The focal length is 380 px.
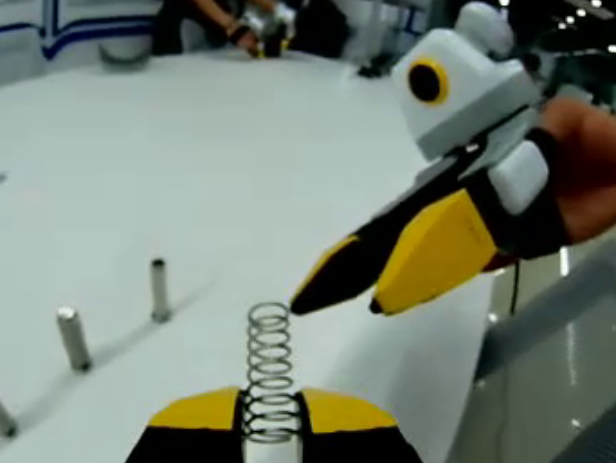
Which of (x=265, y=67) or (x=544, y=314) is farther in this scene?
(x=265, y=67)

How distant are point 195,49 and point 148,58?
451 millimetres

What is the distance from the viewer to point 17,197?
0.37m

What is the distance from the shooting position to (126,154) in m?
0.52

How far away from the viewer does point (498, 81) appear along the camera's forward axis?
169 millimetres

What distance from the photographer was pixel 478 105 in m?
0.18

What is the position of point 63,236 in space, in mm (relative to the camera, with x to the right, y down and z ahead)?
(-251, 8, 338)

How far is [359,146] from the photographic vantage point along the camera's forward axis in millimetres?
713

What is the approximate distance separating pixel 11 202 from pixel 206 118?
0.42 meters

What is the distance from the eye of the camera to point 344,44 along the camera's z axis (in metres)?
2.23

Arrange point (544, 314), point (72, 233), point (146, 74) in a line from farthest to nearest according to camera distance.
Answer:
point (146, 74) > point (72, 233) > point (544, 314)

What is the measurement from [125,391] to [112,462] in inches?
2.19

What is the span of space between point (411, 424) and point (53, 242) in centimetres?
36.9

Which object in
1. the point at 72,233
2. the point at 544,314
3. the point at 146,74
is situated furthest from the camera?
the point at 146,74

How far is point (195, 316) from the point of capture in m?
0.30

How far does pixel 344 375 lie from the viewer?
281 millimetres

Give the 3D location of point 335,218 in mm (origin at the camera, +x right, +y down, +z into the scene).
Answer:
(35, -15, 475)

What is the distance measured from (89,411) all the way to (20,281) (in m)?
0.15

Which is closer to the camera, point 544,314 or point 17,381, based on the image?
point 17,381

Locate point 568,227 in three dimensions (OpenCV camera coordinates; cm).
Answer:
(15.6, 0.0, 18.9)

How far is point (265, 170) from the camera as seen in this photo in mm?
553

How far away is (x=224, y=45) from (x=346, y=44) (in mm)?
996

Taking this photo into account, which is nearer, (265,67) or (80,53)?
(265,67)
